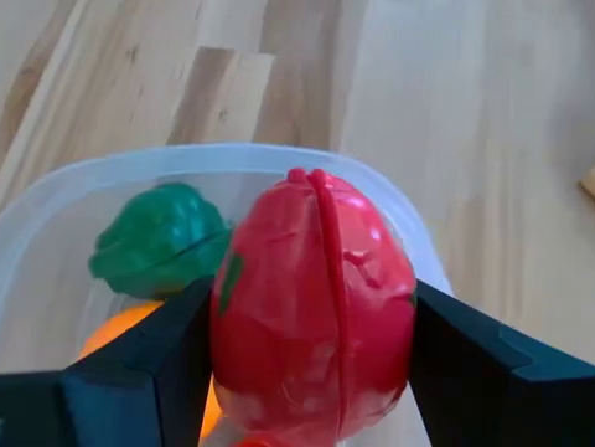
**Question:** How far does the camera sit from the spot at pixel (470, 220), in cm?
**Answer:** About 18.9 cm

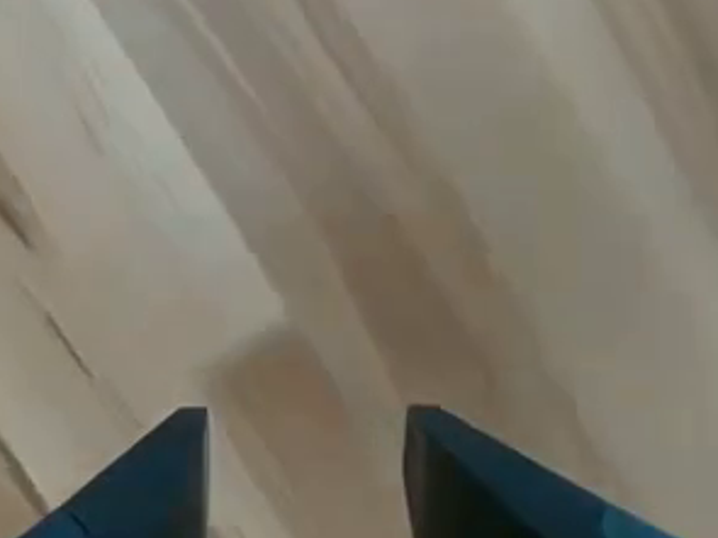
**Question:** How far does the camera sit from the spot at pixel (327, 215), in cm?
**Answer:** About 22.8 cm

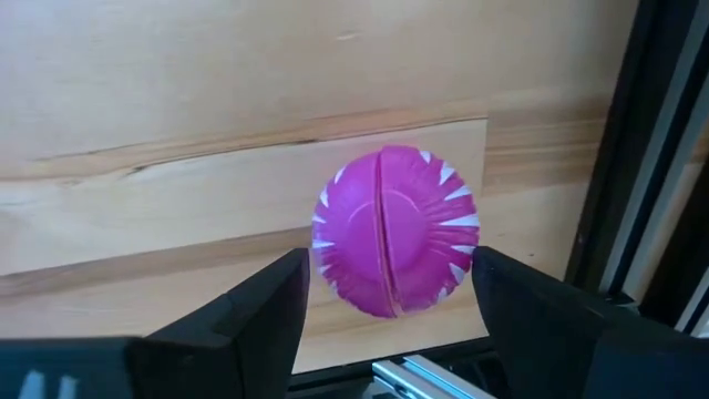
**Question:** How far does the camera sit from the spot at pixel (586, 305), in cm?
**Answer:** About 6.9 cm

